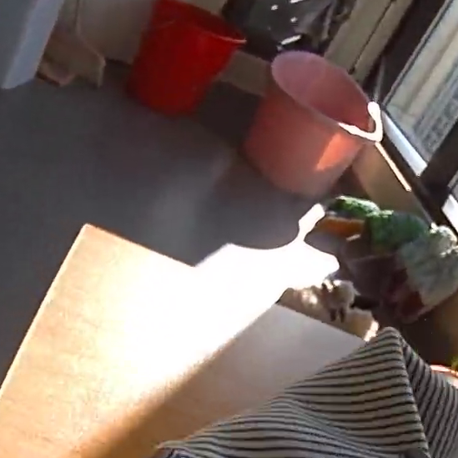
camera range to the red bucket located at column 189, row 43 ... 1.86 m
camera range to the pink tub located at column 314, row 119 ... 1.85 m
width of the pink tub located at column 314, row 119 ... 0.36 m
Euclidean the red bucket located at column 189, row 43–the pink tub located at column 314, row 119 ... 0.48 m
